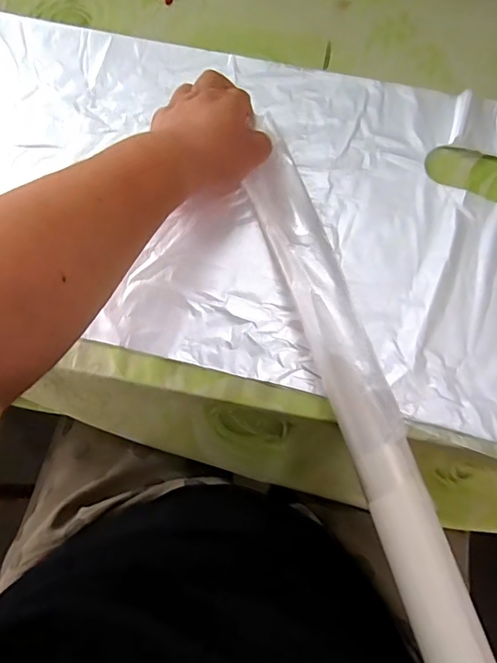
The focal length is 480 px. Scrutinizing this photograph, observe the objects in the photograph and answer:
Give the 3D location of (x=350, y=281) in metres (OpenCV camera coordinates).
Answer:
(0.084, -0.042, 0.399)

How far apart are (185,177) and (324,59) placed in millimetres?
248

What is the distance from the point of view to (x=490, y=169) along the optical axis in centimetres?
42.6

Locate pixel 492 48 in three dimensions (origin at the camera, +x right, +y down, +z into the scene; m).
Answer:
(0.234, -0.271, 0.456)

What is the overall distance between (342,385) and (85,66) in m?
0.394

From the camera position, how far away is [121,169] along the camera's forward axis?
0.948 ft

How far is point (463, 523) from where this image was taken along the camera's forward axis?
0.450 meters

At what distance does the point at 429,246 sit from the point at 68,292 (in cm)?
29.4

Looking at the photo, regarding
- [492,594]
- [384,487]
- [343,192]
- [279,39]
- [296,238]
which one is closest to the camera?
[384,487]

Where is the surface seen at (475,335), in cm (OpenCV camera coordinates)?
(17.6, 0.3, 38.5)

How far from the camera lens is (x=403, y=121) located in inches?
17.32

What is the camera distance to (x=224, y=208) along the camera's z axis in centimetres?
42.1

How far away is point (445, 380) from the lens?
0.375 metres

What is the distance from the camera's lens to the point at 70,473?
442mm

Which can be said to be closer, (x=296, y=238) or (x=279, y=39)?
(x=296, y=238)

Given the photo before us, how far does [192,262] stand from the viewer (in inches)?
15.96

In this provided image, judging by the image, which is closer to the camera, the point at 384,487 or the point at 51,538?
the point at 384,487

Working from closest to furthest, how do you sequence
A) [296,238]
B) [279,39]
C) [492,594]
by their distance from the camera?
[296,238] → [279,39] → [492,594]

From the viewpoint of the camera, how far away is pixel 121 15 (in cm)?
47.9

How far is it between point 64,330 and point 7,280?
49 mm

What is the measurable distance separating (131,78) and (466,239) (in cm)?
34.4

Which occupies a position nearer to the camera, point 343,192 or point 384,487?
point 384,487

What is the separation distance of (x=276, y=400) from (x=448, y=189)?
0.237m
